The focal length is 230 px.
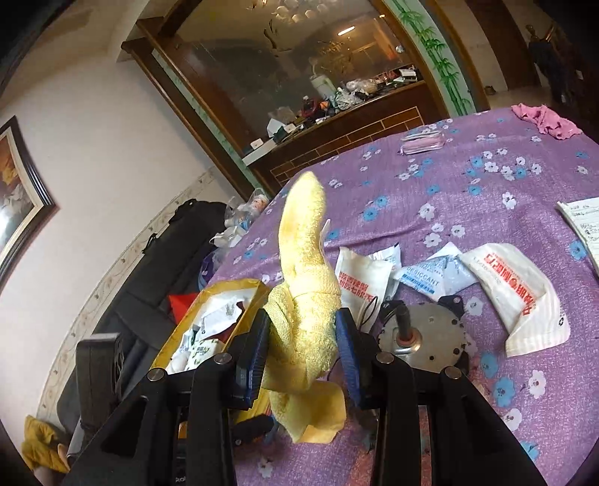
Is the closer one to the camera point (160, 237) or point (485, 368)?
point (485, 368)

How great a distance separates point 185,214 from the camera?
4.502 feet

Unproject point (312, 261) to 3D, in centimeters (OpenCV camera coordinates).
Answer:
(0.5, 0.3, 13.4)

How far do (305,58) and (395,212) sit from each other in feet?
4.169

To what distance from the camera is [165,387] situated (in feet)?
0.188

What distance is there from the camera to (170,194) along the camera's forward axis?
143.0 centimetres

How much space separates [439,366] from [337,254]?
0.229m

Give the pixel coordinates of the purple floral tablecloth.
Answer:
(468,187)

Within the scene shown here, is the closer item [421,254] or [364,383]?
[364,383]

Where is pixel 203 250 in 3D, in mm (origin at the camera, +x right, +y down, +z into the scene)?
(-605, -33, 1316)

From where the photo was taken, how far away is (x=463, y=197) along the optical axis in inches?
8.95

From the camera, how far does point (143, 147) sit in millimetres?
1245

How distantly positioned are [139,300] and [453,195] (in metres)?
1.356

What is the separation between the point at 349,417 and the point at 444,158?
16.99 inches

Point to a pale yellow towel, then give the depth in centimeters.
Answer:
(305, 299), 12.0 centimeters

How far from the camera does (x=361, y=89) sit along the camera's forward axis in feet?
2.924

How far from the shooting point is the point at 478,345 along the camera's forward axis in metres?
0.135

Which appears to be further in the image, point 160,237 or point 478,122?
point 160,237

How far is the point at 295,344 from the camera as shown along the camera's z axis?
107 millimetres
